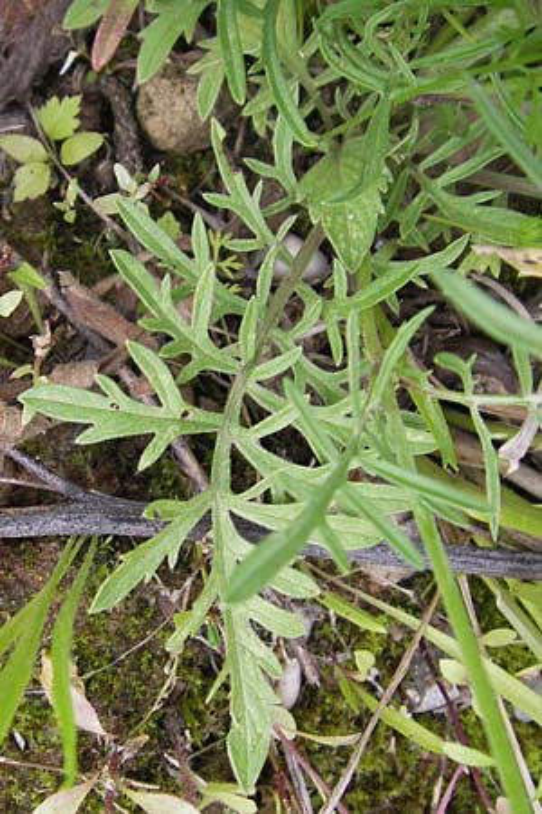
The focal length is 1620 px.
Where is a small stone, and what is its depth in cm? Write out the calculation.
Pixel: (172, 113)
Edge pixels: (161, 71), (185, 154)
Apparent size = √((185 - 161)² + (154 - 71)²) = 86 px
True size ≈ 2.4 cm
Distance from the camera = focal length · true size / apparent size = 1620 · 2.4 / 86 = 45.2 cm
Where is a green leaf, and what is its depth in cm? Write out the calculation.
Pixel: (65, 668)
Edge pixels: (65, 782), (94, 539)
Apparent size = √((94 - 65)² + (782 - 539)²) = 245 px
True size ≈ 5.2 cm
Distance from the camera = focal length · true size / apparent size = 1620 · 5.2 / 245 = 34.4 cm
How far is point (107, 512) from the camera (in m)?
0.41
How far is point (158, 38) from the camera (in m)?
0.41
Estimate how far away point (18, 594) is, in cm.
43.5
